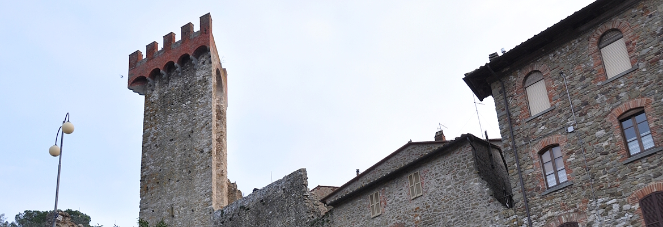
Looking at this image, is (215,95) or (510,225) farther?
(215,95)

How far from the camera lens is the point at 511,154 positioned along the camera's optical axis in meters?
17.5

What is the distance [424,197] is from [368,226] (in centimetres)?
258

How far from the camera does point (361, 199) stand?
71.1 ft

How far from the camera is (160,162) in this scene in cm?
2977

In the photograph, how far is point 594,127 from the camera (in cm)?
1568

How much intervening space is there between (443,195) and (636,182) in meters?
5.78

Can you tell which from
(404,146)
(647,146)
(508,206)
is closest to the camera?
(647,146)

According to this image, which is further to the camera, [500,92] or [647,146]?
[500,92]

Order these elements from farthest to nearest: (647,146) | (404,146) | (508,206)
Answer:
(404,146), (508,206), (647,146)

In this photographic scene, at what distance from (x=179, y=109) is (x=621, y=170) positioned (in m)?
21.2

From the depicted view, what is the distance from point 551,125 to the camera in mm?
16703

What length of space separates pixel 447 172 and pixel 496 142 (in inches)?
305

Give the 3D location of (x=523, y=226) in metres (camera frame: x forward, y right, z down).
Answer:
(16.59, 5.06, 2.98)

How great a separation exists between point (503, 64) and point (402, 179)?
4904 millimetres

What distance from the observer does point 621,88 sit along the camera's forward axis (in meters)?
15.5

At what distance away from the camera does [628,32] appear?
15797mm

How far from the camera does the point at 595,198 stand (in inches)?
597

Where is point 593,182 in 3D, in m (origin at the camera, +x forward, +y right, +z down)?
(15.30, 6.38, 1.68)

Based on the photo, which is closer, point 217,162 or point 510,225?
point 510,225

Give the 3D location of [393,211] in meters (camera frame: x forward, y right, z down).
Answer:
(20.28, 2.00, 3.15)

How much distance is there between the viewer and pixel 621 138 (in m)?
15.1

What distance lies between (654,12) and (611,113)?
2726 millimetres
